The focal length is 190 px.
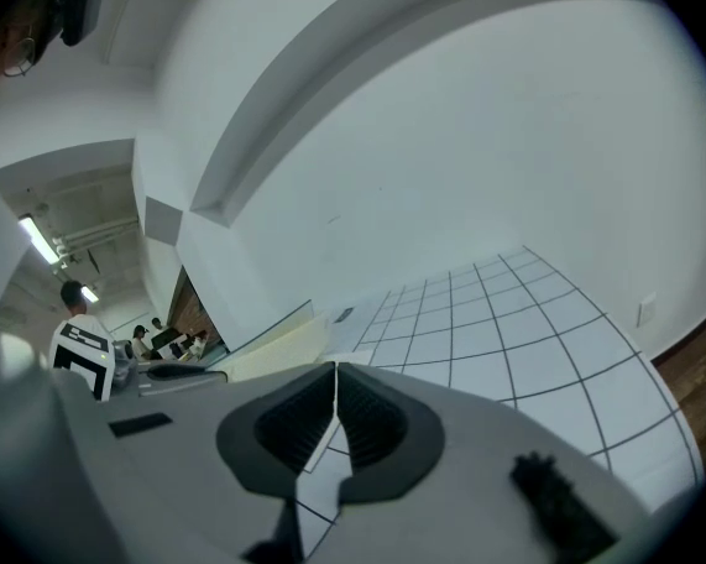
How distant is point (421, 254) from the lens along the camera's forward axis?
1.649 feet

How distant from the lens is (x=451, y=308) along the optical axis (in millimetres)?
332

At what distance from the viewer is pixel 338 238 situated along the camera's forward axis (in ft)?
1.931

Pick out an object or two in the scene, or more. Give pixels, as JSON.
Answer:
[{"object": "cream page", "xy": [256, 346]}]

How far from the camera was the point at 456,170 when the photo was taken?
376 millimetres

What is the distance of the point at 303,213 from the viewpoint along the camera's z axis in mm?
602

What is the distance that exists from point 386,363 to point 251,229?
0.773 meters

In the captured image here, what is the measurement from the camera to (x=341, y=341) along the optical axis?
0.425 meters

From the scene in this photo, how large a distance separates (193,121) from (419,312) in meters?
1.053

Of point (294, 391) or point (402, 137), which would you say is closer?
point (294, 391)

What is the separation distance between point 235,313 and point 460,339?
0.862m

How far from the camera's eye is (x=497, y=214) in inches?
14.94

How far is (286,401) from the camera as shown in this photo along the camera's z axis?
0.064 m

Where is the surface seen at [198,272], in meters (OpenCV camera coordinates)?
(-0.796, -0.038, 0.786)

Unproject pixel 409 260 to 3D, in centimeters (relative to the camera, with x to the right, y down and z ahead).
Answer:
(16.3, -6.1, 52.3)

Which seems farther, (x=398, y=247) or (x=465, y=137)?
(x=398, y=247)

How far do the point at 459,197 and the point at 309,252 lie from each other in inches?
19.86

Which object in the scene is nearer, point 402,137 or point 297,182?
point 402,137
